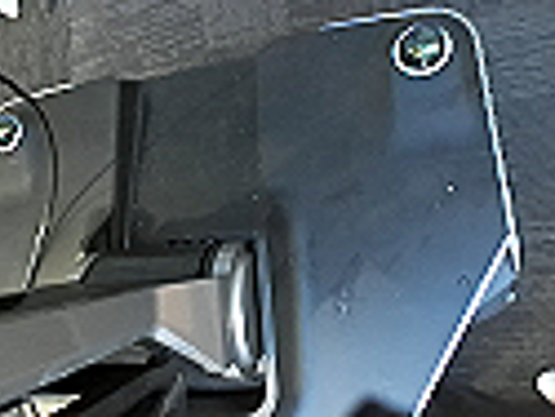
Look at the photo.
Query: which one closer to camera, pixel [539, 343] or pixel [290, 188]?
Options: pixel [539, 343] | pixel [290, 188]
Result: pixel [290, 188]
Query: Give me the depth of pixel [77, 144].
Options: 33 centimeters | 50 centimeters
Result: 50 centimeters
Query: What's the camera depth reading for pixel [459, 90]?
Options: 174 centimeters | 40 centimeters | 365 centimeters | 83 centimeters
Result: 40 centimeters
